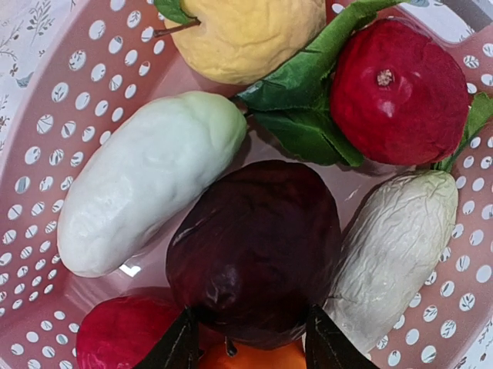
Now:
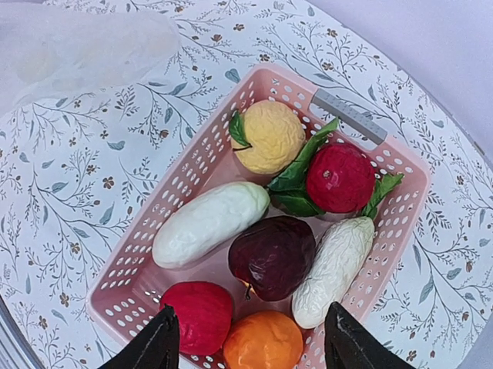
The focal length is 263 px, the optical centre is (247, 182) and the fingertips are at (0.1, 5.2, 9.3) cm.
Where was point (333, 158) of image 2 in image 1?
[396, 44]
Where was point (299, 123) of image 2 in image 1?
out of view
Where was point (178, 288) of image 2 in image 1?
[96, 319]
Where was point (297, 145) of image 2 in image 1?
[310, 14]
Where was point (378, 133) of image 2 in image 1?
[483, 6]
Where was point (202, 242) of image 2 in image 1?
[111, 233]
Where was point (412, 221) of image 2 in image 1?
out of view
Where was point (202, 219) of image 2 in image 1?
[101, 185]
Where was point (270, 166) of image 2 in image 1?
[248, 63]
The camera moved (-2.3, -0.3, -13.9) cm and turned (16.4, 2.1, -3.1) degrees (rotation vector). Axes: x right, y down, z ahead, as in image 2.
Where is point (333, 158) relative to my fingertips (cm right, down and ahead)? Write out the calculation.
In image 1: (396, 44)
Lens distortion: too large to triangulate
Depth ≈ 23.3 cm
Right of the camera ≈ 7.9 cm
Down from the camera ≈ -2.2 cm
From the fingertips = (right, down, depth) − fingertips = (7.9, -2.2, 23.3) − (0.1, 5.2, 9.3) = (7.8, -7.4, 14.0) cm
Between the fingers? no
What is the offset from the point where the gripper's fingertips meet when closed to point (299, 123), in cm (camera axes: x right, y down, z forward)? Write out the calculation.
In image 1: out of view, so can't triangulate
Depth ≈ 24.2 cm
Right of the camera ≈ 4.9 cm
Down from the camera ≈ -5.7 cm
From the fingertips = (right, down, depth) − fingertips = (4.9, -5.7, 24.2) − (0.1, 5.2, 9.3) = (4.8, -10.9, 14.9) cm
Between the fingers? no
